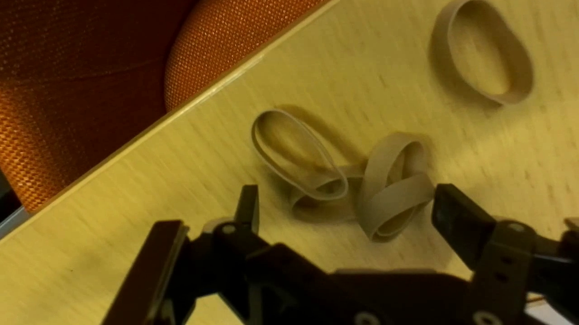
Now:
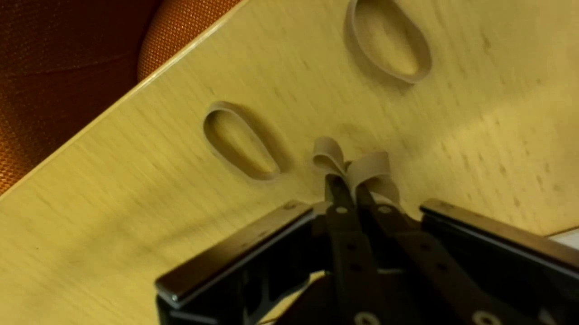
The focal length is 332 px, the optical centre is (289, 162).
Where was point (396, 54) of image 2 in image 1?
[485, 72]
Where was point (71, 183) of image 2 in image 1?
[113, 202]
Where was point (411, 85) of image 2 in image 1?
[500, 106]
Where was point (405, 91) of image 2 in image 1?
[490, 113]
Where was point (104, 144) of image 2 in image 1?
[153, 162]
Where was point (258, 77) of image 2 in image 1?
[328, 94]
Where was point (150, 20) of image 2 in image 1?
[181, 26]
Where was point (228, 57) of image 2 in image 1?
[297, 71]
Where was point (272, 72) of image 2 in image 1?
[344, 89]
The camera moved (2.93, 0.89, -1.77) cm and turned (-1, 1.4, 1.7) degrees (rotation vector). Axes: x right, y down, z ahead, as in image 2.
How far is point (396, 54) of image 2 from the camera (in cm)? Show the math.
Match in image 1: (485, 72)
Lens distortion: small
With the camera's turn undone = (485, 72) rotated by (1, -1.4, -1.7) degrees = (472, 61)
Shift in x = 472 - 396 = 76 px
Pixels from centre = 472 - 289 = 183 px
Depth = (focal length * move right - pixels from centre * move ahead) / shift = (332 * 2.93 - 183 * (-1.77)) / 76 = (972.76 - (-323.91)) / 76 = 1296.67 / 76 = 17.1 cm
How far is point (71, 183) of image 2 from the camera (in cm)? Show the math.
Match in image 1: (113, 202)
Lens distortion: small
With the camera's turn undone = (113, 202) rotated by (1, -1.4, -1.7) degrees = (104, 202)
Shift in x = 104 - 71 = 33 px
Pixels from centre = 104 - 289 = -185 px
Depth = (focal length * move right - pixels from centre * move ahead) / shift = (332 * 2.93 - (-185) * (-1.77)) / 33 = (972.76 - 327.45) / 33 = 645.31 / 33 = 19.6 cm
